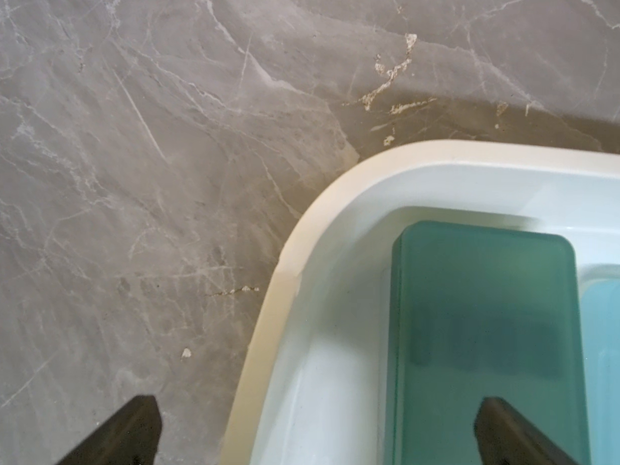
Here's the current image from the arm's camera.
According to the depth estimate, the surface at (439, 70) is two hundred eleven millimetres from the camera.
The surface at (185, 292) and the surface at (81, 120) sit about one hundred fifteen millimetres from each other.
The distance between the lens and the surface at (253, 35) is two hundred eleven millimetres.
